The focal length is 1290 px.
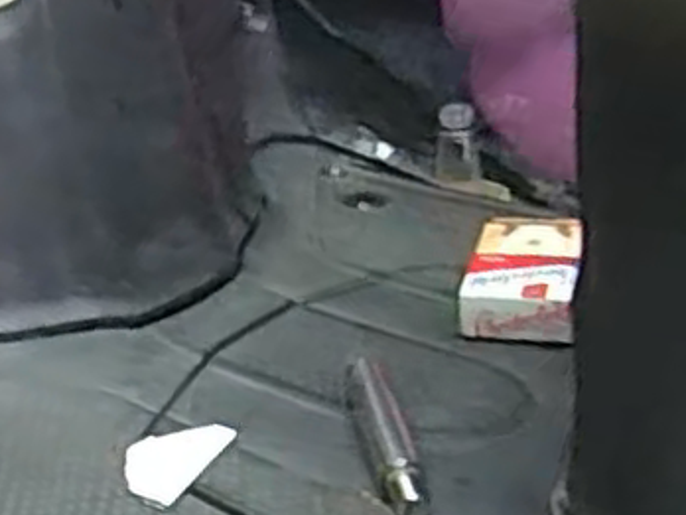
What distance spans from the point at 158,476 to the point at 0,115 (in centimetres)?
21.0

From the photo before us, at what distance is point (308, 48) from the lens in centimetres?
175.3

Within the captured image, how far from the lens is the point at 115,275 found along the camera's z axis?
0.670 meters

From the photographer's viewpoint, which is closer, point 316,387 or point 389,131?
point 316,387

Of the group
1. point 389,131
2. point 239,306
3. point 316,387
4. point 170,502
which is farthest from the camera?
point 389,131

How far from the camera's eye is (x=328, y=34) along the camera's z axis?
5.702 feet

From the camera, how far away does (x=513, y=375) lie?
0.635 m

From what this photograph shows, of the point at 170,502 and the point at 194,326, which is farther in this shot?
the point at 194,326

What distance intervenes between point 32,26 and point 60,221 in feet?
0.331

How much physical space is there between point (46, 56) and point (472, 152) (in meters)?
0.643

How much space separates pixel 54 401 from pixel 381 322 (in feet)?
0.592

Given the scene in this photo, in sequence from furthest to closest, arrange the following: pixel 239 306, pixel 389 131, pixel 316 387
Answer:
pixel 389 131 > pixel 239 306 > pixel 316 387

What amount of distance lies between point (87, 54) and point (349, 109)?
1139mm

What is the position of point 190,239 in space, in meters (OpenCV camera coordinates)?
(-0.084, -0.010, 0.702)

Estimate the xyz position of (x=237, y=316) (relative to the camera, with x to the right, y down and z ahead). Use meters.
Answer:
(-0.058, 0.032, 0.696)

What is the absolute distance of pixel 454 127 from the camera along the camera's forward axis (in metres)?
1.211

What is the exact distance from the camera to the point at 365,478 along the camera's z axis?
21.51 inches

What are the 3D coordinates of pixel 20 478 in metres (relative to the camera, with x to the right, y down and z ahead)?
(-0.141, 0.097, 0.551)

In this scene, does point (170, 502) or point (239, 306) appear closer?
point (170, 502)

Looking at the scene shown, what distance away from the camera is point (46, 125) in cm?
64.7

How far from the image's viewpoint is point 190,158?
2.320ft

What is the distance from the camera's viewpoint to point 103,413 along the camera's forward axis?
603mm

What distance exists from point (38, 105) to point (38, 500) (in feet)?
0.698
